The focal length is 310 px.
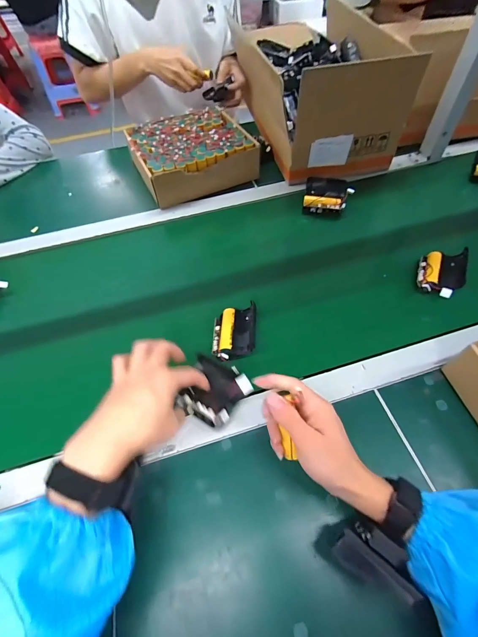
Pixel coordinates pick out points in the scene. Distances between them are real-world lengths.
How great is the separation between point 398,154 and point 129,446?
0.881m

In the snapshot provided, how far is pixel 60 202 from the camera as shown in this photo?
2.831ft

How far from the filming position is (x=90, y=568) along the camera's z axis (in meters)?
0.235

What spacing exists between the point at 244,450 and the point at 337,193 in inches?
20.66

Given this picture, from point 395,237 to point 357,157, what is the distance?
24.3 centimetres

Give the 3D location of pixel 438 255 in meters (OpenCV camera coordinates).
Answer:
(0.334, -0.105, 0.527)

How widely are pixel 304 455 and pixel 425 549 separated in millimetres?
121

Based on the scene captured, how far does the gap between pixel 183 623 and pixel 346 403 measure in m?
0.321

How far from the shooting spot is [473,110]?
40.82 inches

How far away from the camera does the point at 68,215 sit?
891 millimetres

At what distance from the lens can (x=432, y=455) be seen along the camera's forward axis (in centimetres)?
37.3

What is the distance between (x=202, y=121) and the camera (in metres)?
0.722

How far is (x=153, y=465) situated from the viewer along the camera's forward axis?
0.377 metres

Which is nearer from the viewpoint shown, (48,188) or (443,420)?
(443,420)

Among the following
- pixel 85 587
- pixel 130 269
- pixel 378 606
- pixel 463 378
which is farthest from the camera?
pixel 130 269

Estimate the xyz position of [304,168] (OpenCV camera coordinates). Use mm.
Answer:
(140, -320, 670)

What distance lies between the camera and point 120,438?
270mm

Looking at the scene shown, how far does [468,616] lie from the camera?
0.242 metres

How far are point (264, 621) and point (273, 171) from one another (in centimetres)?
79.2

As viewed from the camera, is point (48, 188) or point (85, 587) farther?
point (48, 188)

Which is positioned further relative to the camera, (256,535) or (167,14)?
(167,14)

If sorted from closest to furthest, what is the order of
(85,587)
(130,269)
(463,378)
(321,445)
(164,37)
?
1. (85,587)
2. (321,445)
3. (463,378)
4. (130,269)
5. (164,37)

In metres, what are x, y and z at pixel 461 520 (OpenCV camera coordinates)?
(0.189, 0.171, 0.266)
